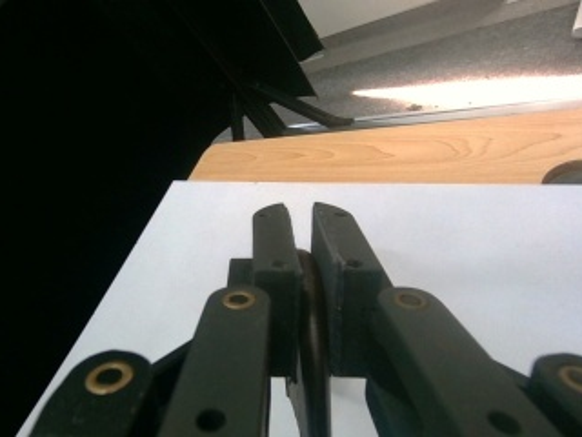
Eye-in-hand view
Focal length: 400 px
Taking the thin dark brown-edged strip near x=310, y=315 as the reference, the spot at x=88, y=339 is farther away by 0.46 m.
Taking the spot at x=313, y=308 as the reference, the spot at x=515, y=354 is farther away by 0.19 m.
Taking the dark round knob near x=577, y=170 as the reference, the spot at x=60, y=264 is farther away by 0.78 m.
Taking the spot at x=337, y=315 as the reference, the spot at x=553, y=35 is farther away by 1.22 m.
Measured in 3D, the distance from the dark round knob near x=577, y=170 to the thin dark brown-edged strip near x=310, y=315 is 0.37 m.
Measured from the camera, the spot at x=20, y=394 is 1.08 m away.
Between the spot at x=60, y=264 and the spot at x=553, y=35, the distance is 1.69 m.
Between the spot at x=313, y=308 and the spot at x=20, y=394, the distance is 1.35 m.
